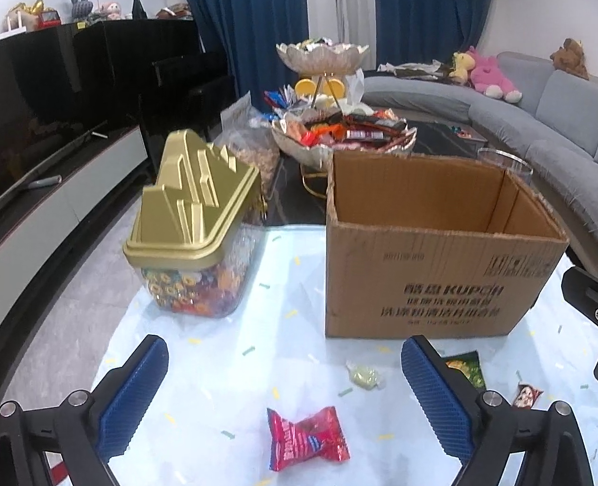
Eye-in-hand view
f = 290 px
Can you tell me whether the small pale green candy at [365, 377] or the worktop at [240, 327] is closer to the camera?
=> small pale green candy
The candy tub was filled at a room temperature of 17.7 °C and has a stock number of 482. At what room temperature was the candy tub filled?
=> The candy tub was filled at a room temperature of 17.7 °C.
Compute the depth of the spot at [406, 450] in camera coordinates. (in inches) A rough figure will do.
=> 8
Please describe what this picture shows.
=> A robotic gripper faces a light-coloured table holding a few wrapped sweets, an open cardboard box and a tub of candy, with tiered dishes of snacks and a grey sofa behind.
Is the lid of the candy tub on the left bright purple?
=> No, it is gold.
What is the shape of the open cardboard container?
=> A rectangular box.
